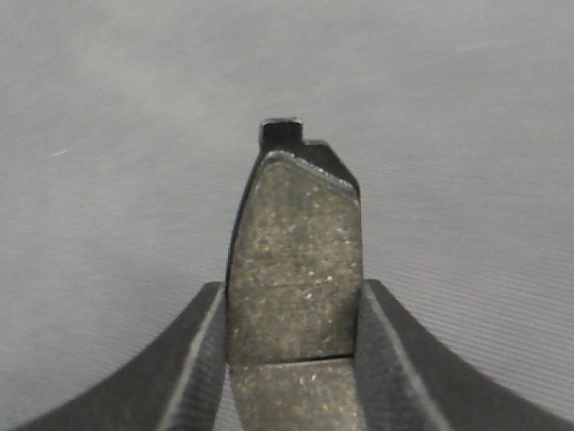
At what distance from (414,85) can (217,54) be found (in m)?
0.114

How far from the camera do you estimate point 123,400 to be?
0.223 ft

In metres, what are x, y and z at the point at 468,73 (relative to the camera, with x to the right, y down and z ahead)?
(0.093, -0.073, 0.236)

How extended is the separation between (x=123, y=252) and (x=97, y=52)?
129 mm

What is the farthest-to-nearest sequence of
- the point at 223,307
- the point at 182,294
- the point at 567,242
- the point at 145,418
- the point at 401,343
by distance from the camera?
1. the point at 182,294
2. the point at 567,242
3. the point at 223,307
4. the point at 401,343
5. the point at 145,418

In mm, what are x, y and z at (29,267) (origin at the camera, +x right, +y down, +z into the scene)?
(-142, 29, 262)

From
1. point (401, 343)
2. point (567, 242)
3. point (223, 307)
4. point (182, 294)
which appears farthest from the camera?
point (182, 294)

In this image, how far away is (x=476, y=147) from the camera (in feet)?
0.743

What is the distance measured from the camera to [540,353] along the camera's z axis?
0.201 meters

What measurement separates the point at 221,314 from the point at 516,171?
17.4 centimetres

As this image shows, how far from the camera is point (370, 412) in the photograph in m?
0.104

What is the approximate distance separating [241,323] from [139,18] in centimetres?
24.1

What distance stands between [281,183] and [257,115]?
0.494ft

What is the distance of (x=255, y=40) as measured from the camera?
0.874 ft

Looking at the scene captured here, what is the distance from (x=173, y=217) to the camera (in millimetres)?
251

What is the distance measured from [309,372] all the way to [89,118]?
0.223m

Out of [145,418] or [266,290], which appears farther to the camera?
[266,290]

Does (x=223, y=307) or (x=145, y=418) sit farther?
(x=223, y=307)

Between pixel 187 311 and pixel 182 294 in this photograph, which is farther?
pixel 182 294

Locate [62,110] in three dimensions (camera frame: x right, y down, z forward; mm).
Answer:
(-135, -63, 282)

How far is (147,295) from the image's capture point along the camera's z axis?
0.799 feet

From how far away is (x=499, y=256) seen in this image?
0.213 meters

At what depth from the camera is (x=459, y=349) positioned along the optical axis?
20.7 cm
